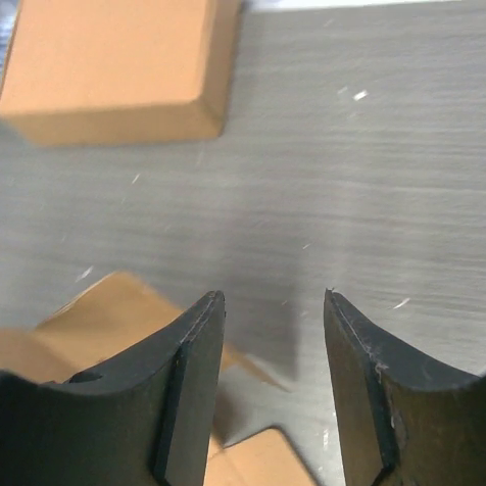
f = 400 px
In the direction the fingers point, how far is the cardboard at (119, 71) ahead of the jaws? 32.2 cm
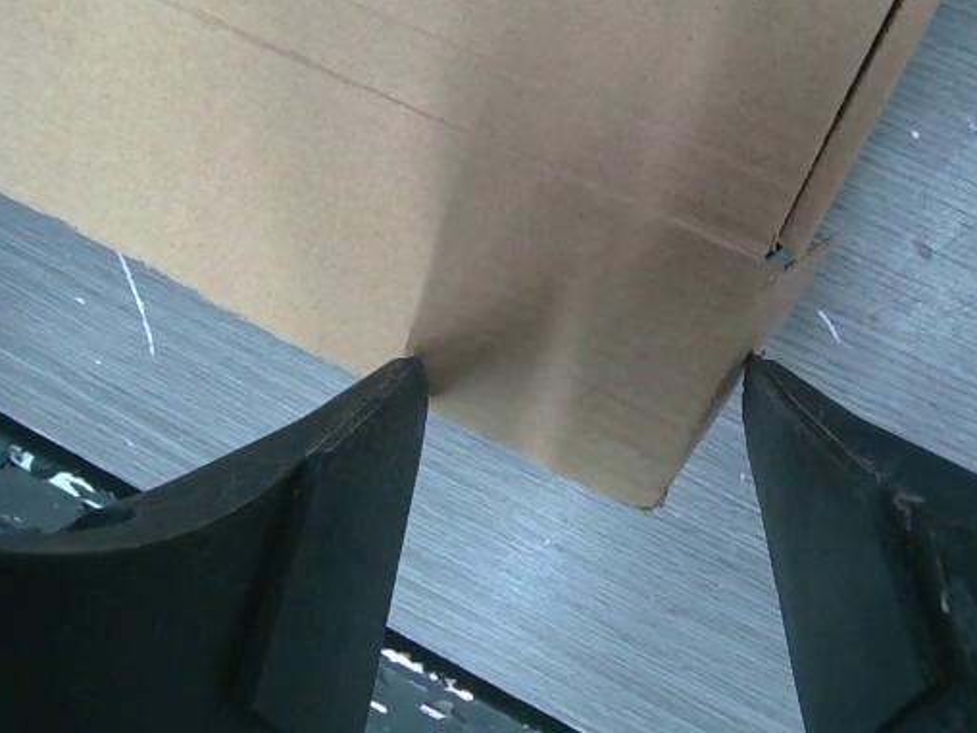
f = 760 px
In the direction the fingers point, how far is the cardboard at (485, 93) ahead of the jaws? 2.6 cm
